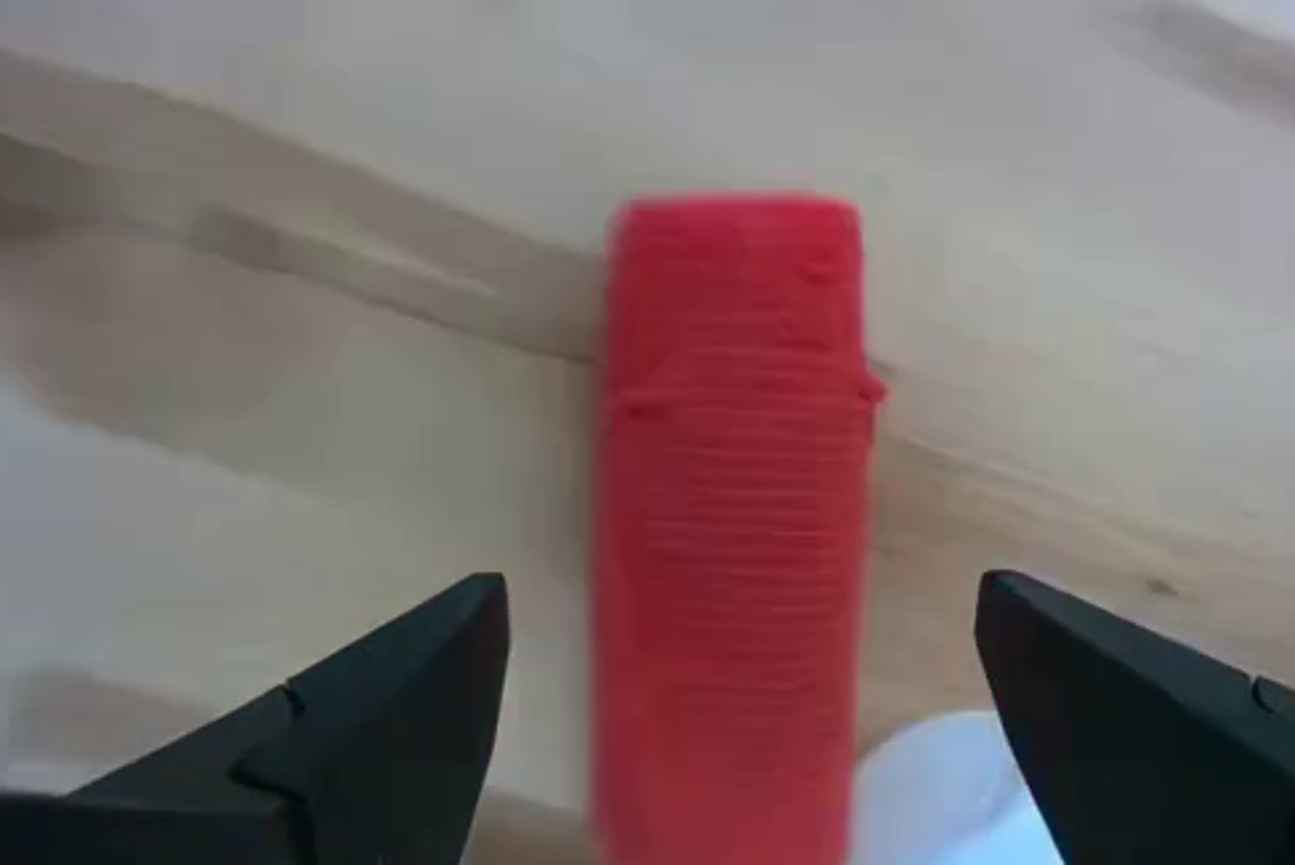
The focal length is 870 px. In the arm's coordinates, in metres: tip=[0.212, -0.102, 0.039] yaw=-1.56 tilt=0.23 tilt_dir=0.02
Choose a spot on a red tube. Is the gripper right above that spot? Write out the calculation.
Red tube: pixel (729, 530)
Where the gripper would land: (758, 585)
Offset right in the image ≈ -0.004 m
Offset up in the image ≈ 0.008 m
Image right, in the arm's axes = (cos(yaw), sin(yaw)) = (cos(-1.56), sin(-1.56)) = (0.011, -1.000)
Image up, in the arm's axes = (-sin(yaw), cos(yaw)) = (1.000, 0.011)
Move = offset right × image right + offset up × image up = -0.004 × (0.011, -1.000) + 0.008 × (1.000, 0.011) = (0.008, 0.004) m
New position = tip + move = (0.212, -0.102) + (0.008, 0.004) = (0.220, -0.098) m
Distance to move = √(0.008² + 0.004²) = 0.009 m
Lined up (within 0.02 m)? 0.009 < 0.02, so yes
